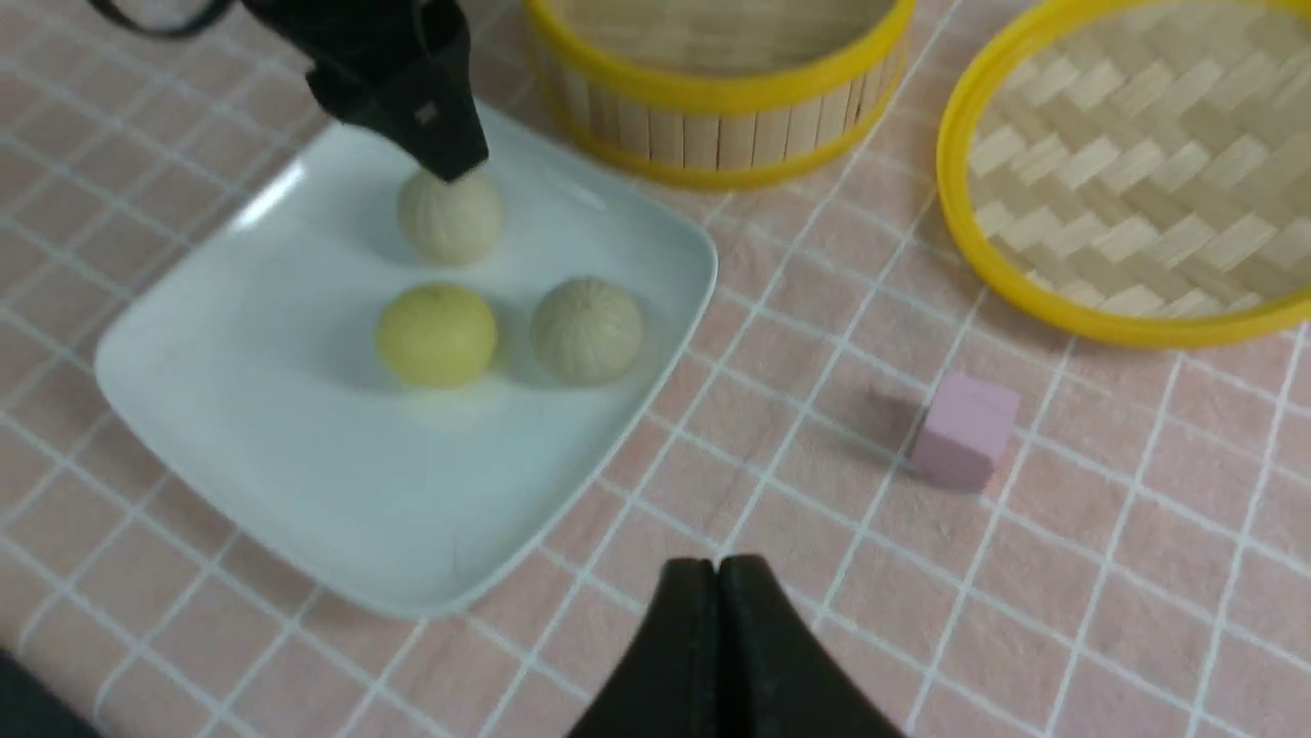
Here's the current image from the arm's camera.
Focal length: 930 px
I'm curious how wide the pink cube is. Round it. 3 cm
Actual length of the pink cube, please. Round it. 5 cm
